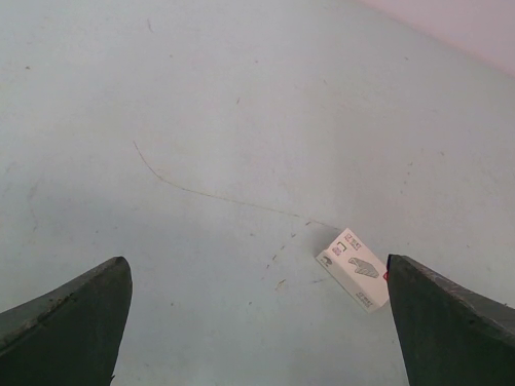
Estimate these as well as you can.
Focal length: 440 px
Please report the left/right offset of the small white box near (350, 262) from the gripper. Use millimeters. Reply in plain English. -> The arm's lateral step to align the jaws with the small white box near (350, 262) is 62 millimeters right.
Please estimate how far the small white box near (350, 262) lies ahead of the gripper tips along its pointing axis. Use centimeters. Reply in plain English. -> The fingertips would come level with the small white box near (350, 262) after a forward move of 8.7 centimeters.
